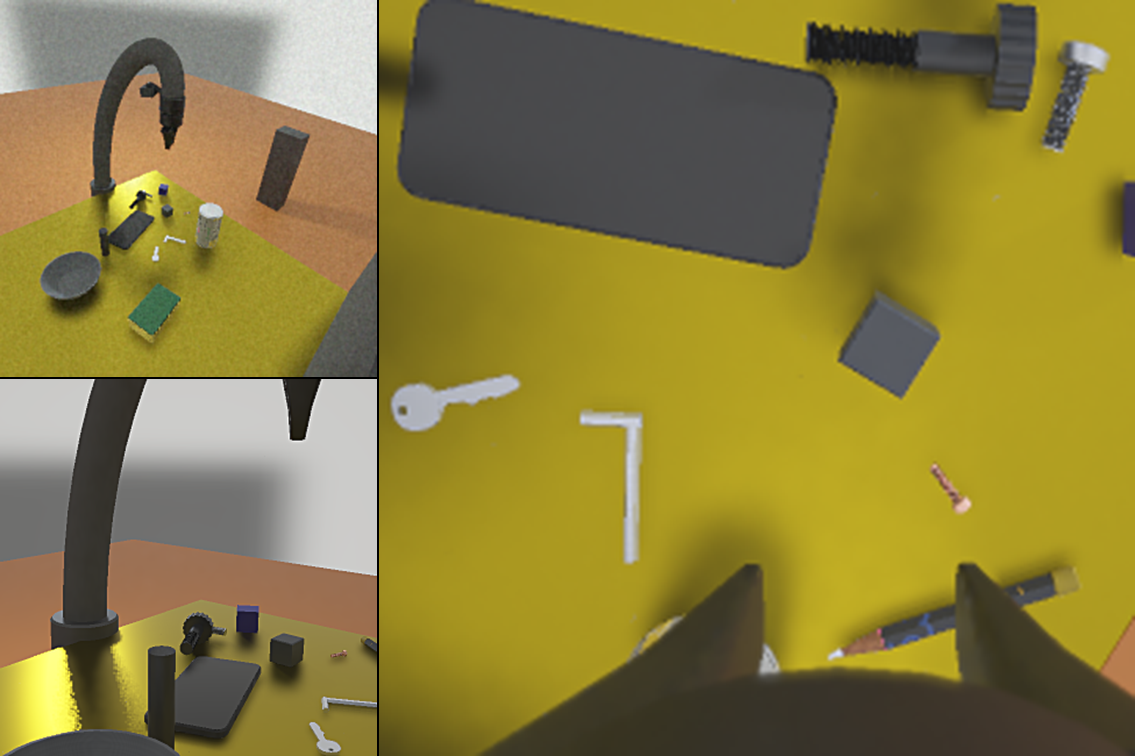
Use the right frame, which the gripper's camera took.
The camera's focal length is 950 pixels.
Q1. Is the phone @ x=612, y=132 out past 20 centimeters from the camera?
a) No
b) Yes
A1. b

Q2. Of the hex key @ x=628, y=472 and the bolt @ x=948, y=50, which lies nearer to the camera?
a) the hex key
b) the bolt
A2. b

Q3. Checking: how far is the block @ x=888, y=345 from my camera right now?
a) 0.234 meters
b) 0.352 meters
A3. b

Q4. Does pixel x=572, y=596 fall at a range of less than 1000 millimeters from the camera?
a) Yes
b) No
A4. a

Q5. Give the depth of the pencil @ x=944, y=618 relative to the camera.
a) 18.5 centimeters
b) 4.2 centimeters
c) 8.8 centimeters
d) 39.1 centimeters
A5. d

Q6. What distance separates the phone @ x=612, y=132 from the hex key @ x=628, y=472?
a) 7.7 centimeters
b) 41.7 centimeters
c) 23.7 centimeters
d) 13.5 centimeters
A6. d

